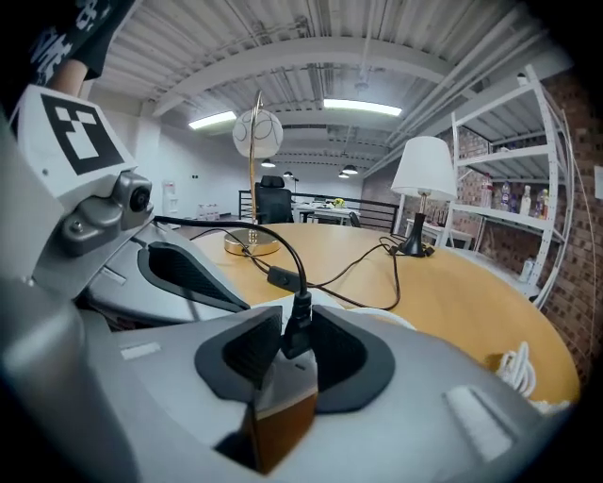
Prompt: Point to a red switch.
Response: not in this picture

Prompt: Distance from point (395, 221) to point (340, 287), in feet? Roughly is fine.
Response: around 11 ft

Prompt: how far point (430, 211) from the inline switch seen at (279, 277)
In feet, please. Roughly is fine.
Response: around 9 ft

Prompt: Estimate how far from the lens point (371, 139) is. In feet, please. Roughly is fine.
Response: around 10 ft

